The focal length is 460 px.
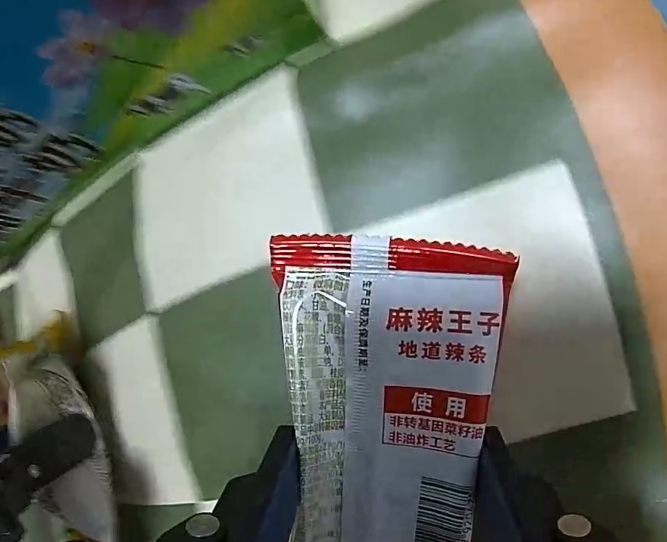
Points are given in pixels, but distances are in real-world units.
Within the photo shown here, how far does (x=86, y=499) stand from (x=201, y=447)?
0.197 ft

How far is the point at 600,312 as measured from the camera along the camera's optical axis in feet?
0.308

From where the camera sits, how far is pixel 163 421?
14.4 centimetres

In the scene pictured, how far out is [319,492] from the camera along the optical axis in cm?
10.6

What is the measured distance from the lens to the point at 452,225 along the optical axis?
0.111m

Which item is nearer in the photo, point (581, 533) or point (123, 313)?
point (581, 533)

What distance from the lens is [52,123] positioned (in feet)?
0.457

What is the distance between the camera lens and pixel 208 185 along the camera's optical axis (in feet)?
0.477

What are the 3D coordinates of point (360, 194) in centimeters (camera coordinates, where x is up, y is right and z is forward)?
(2.1, 0.7, 12.2)

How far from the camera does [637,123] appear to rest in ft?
0.304

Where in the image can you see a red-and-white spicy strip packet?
(391, 409)

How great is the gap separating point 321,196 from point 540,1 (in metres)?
0.087

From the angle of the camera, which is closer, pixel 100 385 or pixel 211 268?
pixel 211 268

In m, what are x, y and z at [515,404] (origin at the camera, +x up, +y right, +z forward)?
(-0.032, 0.044, 0.100)

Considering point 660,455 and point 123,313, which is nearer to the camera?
point 660,455

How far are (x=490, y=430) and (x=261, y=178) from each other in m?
0.096

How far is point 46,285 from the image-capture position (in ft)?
0.631

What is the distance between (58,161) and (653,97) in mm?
208
